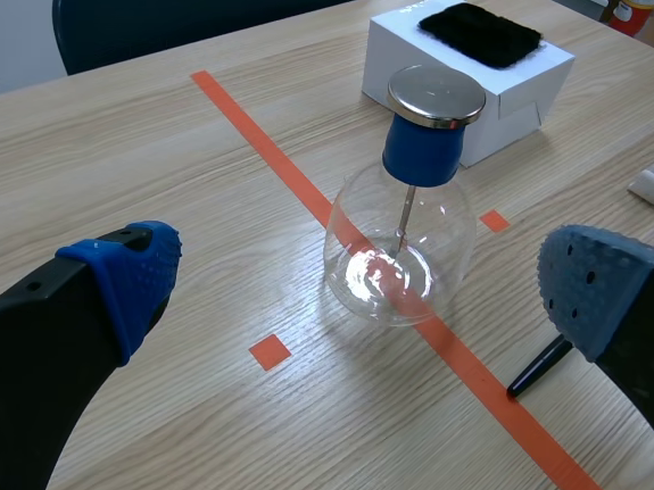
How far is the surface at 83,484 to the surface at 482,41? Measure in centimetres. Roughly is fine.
My estimate is 44 centimetres.
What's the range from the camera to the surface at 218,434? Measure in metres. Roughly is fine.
The camera is 0.25 metres from the surface at 218,434.
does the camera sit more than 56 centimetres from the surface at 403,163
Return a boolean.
False
